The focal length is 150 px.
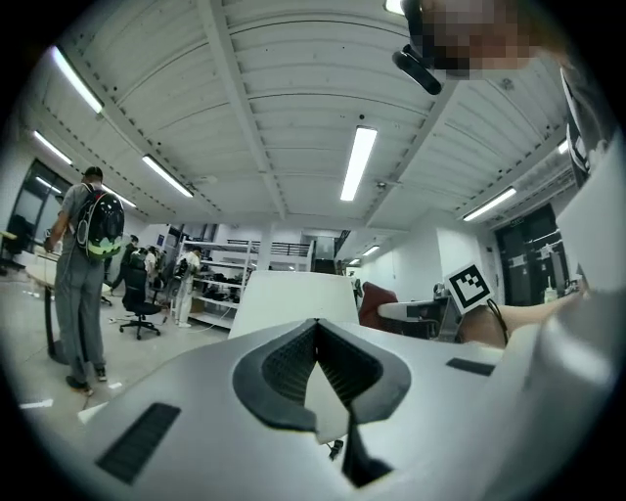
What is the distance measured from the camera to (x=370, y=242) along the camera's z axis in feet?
15.242

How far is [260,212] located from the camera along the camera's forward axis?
362.2cm

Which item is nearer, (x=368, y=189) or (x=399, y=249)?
(x=368, y=189)

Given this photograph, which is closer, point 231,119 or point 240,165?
point 231,119

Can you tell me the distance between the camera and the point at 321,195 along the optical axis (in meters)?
2.800

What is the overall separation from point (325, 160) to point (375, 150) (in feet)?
2.351

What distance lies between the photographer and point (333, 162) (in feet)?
6.535

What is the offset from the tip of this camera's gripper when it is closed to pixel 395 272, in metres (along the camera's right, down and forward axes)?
(2.303, 0.638, 3.702)

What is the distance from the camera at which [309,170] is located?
7.192 ft

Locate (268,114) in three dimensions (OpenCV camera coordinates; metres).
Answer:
(-0.516, -1.532, 1.315)

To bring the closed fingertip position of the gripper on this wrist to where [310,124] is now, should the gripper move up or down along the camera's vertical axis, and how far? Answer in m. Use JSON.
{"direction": "up", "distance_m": 1.502}

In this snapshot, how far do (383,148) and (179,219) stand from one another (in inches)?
218.49

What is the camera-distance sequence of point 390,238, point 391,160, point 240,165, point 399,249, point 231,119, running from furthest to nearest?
1. point 390,238
2. point 399,249
3. point 240,165
4. point 391,160
5. point 231,119

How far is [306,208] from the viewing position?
336.3 centimetres

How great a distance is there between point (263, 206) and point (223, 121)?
2.135m

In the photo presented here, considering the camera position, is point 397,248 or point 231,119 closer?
point 231,119

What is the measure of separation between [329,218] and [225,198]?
251.9 cm

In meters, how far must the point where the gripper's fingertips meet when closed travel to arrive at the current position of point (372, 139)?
1.603

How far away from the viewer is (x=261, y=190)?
2760 mm

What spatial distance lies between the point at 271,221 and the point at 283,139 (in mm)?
2133

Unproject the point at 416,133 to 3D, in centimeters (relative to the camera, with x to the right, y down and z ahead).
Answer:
(122.3, -136.6, 127.8)

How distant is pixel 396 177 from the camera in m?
1.916

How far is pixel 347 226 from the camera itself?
3.494 metres

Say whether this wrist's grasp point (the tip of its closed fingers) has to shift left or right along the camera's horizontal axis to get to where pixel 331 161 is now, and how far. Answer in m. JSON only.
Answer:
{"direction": "right", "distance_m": 0.250}

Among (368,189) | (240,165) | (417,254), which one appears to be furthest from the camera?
(417,254)

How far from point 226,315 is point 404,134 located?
4.669m

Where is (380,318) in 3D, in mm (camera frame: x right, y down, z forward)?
(127, 135, 253)
